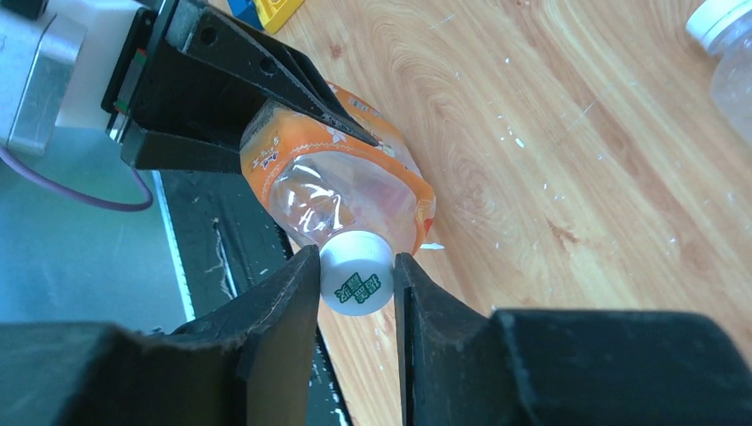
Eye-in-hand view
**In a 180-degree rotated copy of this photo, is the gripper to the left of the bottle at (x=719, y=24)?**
no

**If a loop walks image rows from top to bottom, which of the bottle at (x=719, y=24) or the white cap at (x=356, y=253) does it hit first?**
the bottle

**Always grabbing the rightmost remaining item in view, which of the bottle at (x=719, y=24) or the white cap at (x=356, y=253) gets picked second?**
the white cap

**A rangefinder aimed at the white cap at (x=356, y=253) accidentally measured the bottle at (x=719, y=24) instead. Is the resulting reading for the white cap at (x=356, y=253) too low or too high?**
too high

